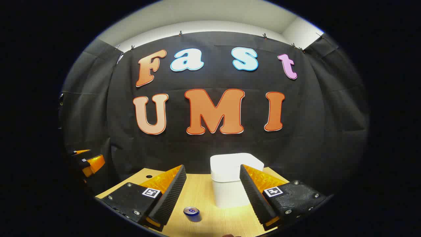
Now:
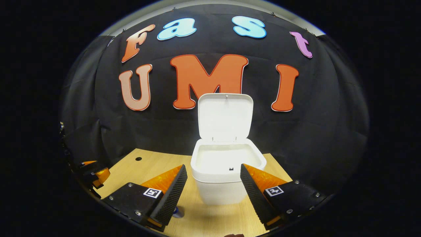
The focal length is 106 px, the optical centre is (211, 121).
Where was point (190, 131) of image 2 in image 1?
[200, 153]
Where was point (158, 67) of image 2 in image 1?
[173, 97]
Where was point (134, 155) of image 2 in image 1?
[144, 173]
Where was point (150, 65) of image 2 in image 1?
[166, 95]
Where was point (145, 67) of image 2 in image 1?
[162, 96]
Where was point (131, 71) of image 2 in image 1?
[146, 98]
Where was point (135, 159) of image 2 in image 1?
[145, 177]
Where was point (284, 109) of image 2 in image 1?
[275, 128]
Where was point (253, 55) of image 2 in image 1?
[248, 87]
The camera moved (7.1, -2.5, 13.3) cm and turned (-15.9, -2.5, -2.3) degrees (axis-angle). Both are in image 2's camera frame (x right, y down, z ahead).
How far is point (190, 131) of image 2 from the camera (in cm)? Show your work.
In image 1: (200, 153)
Lens distortion: too large to triangulate
Depth by eye: about 59.1 cm
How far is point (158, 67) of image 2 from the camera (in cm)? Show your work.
In image 1: (173, 97)
Lens distortion: too large to triangulate
Depth by eye: about 42.9 cm
